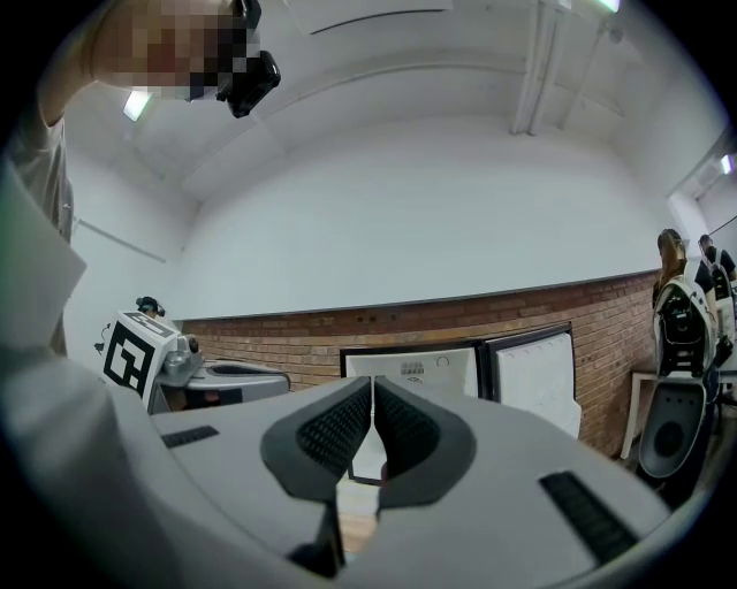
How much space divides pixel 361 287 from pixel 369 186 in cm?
64.6

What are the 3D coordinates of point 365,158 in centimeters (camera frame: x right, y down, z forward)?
(-4.0, -95.5, 106.1)

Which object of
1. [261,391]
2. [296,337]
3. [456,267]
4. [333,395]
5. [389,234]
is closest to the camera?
[333,395]

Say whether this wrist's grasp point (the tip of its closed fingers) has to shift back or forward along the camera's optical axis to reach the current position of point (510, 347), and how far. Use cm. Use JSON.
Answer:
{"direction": "forward", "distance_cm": 25.0}

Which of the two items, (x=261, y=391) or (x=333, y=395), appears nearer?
(x=333, y=395)

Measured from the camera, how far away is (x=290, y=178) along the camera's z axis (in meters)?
1.219

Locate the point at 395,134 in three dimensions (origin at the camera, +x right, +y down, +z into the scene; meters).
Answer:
(0.187, -1.221, 1.063)

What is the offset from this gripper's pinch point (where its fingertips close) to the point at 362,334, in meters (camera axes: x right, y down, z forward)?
(-0.042, 0.175, 0.827)

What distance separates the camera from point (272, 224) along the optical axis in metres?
1.142

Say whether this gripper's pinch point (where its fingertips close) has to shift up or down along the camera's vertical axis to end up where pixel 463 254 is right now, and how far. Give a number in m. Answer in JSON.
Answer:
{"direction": "up", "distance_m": 0.231}

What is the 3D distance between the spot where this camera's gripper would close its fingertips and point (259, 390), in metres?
0.116

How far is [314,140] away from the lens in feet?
4.245

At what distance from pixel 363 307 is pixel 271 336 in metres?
0.739

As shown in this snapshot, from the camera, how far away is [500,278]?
69.3 cm

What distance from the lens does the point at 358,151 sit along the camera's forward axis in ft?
3.606

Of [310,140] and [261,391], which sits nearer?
[261,391]

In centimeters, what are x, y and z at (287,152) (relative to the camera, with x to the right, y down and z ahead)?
(-83.8, -140.1, 136.7)

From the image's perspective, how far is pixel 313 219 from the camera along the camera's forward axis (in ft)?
3.413

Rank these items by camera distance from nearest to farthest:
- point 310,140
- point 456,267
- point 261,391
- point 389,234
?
point 261,391
point 456,267
point 389,234
point 310,140

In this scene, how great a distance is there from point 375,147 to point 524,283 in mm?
1294

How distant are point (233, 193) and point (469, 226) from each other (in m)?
2.255

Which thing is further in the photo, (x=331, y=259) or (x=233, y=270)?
(x=233, y=270)

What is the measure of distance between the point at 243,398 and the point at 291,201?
1.354 m

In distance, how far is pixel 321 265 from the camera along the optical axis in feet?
3.095

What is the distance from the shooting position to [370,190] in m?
0.980

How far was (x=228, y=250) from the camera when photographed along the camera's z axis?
125.3cm

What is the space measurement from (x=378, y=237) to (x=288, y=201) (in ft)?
2.645
